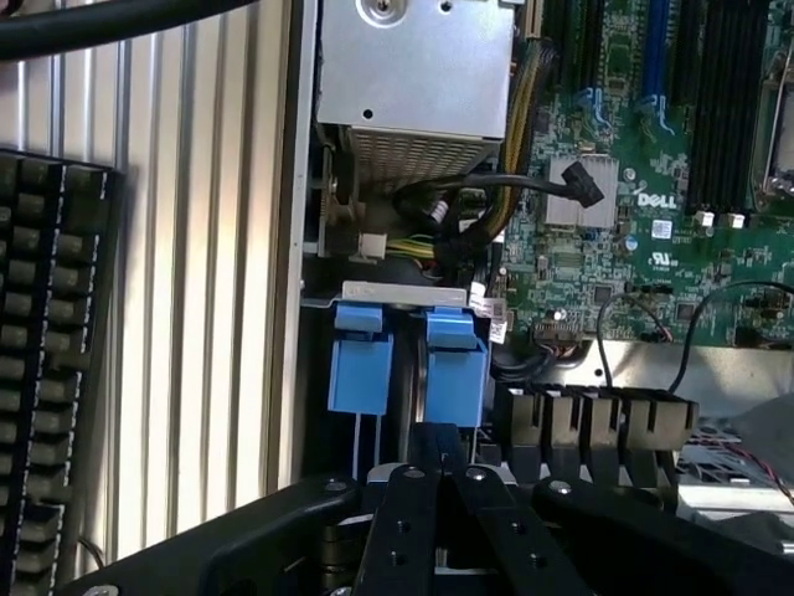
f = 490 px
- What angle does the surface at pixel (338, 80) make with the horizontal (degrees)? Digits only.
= 2
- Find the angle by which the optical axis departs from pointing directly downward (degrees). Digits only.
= 5
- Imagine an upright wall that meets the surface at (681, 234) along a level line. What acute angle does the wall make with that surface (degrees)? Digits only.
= 88
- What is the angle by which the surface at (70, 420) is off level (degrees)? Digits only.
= 78
